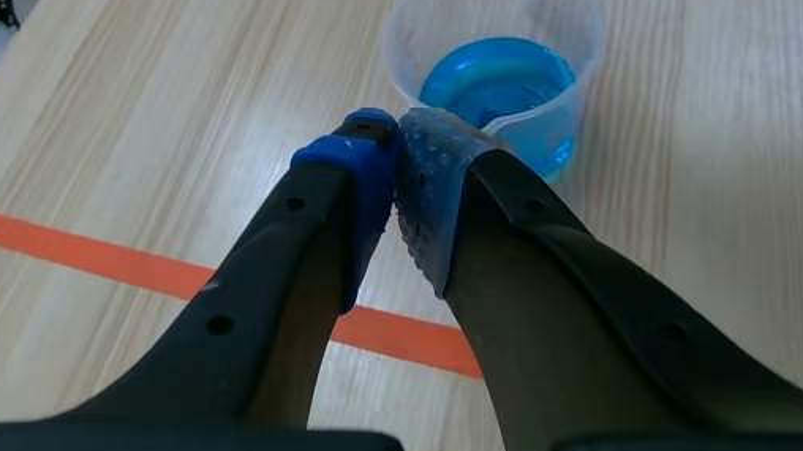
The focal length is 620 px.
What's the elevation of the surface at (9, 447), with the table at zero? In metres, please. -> About 0.257 m.
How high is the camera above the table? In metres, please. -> About 0.295 m.
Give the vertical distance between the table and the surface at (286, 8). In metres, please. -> About 0.000 m.
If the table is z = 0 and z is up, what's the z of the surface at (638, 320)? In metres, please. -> About 0.230 m.
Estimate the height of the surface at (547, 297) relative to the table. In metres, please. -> About 0.221 m.
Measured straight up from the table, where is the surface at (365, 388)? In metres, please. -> About 0.000 m.
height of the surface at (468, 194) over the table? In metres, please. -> About 0.209 m.
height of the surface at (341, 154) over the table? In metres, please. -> About 0.216 m.
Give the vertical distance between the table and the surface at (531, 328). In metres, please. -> About 0.215 m.
